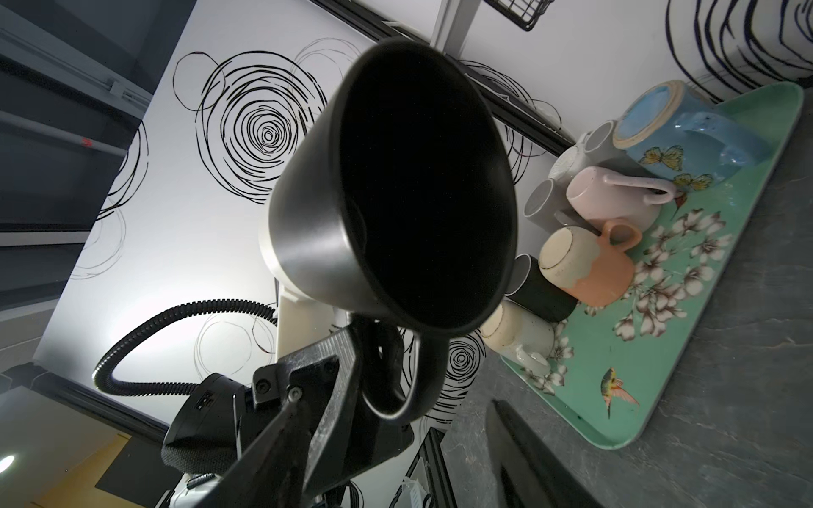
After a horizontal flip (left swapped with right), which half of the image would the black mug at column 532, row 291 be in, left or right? Left
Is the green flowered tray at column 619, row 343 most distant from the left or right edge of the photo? Left
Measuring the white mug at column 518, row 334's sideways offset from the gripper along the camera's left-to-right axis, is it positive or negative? Positive
